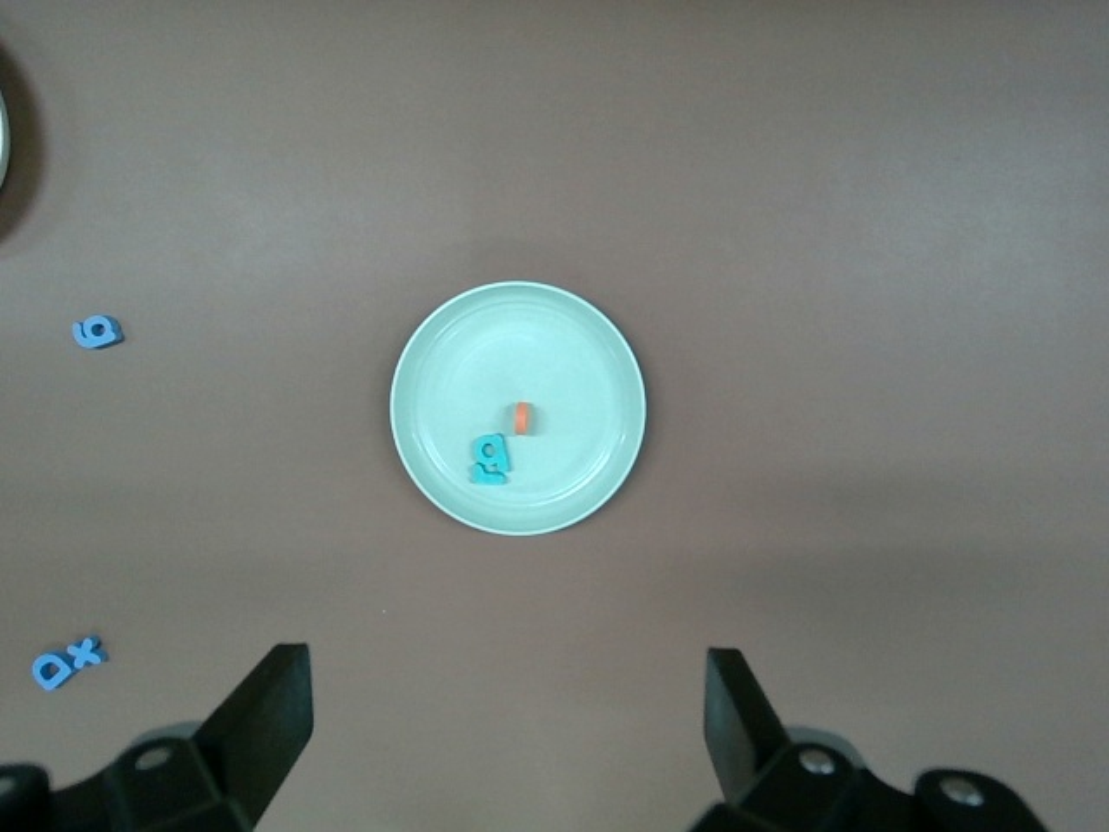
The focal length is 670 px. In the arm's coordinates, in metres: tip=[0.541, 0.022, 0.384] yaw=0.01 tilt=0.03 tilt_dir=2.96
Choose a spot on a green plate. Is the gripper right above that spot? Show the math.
Green plate: at (590, 363)
Going straight down, the gripper lands at: (556, 440)
Error right in the image ≈ 0.028 m
Error up in the image ≈ 0.063 m
Image right, in the arm's axes = (cos(yaw), sin(yaw)) = (cos(0.01), sin(0.01)) = (1.000, 0.010)
Image up, in the arm's axes = (-sin(yaw), cos(yaw)) = (-0.010, 1.000)
Move = error right · image right + error up · image up = 0.028 · (1.000, 0.010) + 0.063 · (-0.010, 1.000) = (0.027, 0.063) m
Target = tip + move = (0.541, 0.022) + (0.027, 0.063) = (0.568, 0.085) m
Distance to move = √(0.027² + 0.063²) = 0.069 m
Lined up (within 0.02 m)? 0.069 ≥ 0.02, so no
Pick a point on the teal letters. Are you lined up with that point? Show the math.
Teal letters: at (491, 461)
Going straight down, the gripper lands at: (556, 440)
Error right in the image ≈ -0.052 m
Error up in the image ≈ -0.015 m
Image right, in the arm's axes = (cos(yaw), sin(yaw)) = (cos(0.01), sin(0.01)) = (1.000, 0.010)
Image up, in the arm's axes = (-sin(yaw), cos(yaw)) = (-0.010, 1.000)
Move = error right · image right + error up · image up = -0.052 · (1.000, 0.010) + (-0.015) · (-0.010, 1.000) = (-0.052, -0.016) m
Target = tip + move = (0.541, 0.022) + (-0.052, -0.016) = (0.489, 0.006) m
Distance to move = √((-0.052)² + (-0.016)²) = 0.054 m
Lined up (within 0.02 m)? 0.054 ≥ 0.02, so no
